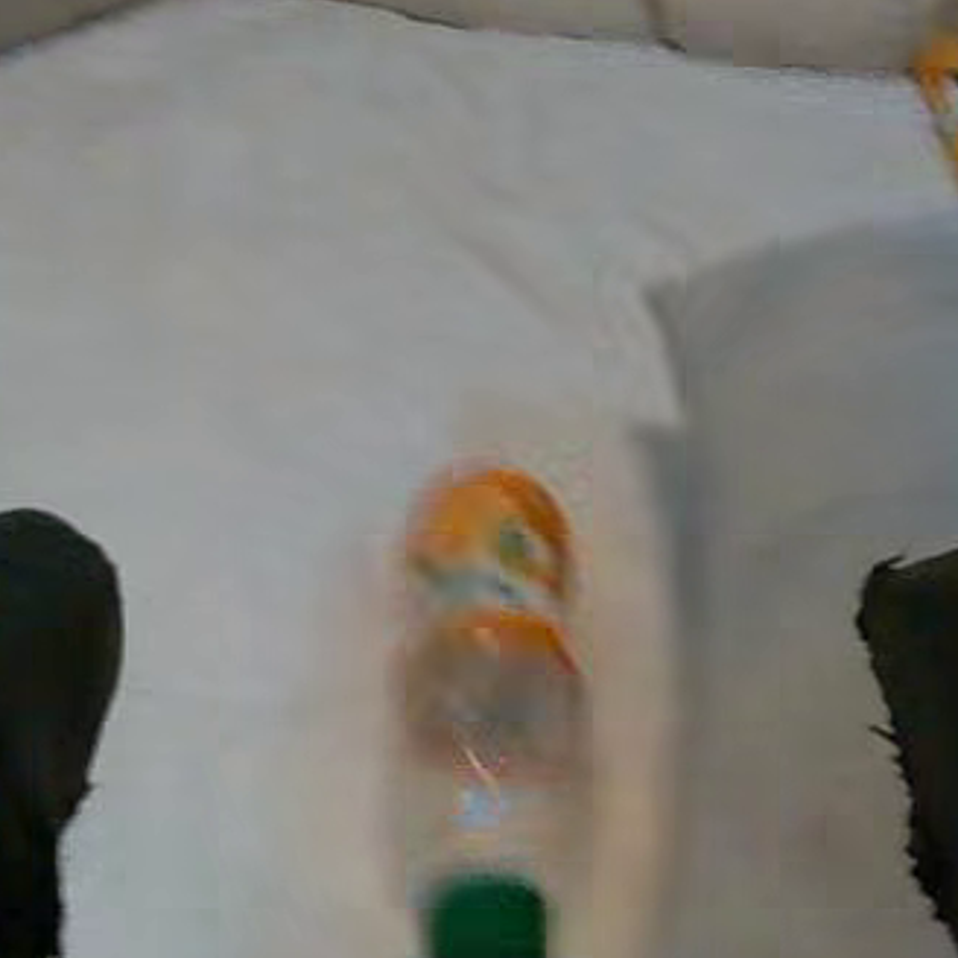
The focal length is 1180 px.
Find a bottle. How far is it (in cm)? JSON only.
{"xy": [495, 705], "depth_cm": 32.7}
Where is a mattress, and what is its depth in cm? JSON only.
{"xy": [194, 270], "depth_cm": 59.7}
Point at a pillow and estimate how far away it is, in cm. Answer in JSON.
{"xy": [921, 386], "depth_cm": 27.7}
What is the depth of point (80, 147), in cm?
72.0
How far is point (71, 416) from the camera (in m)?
0.48
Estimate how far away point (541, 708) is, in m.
0.32
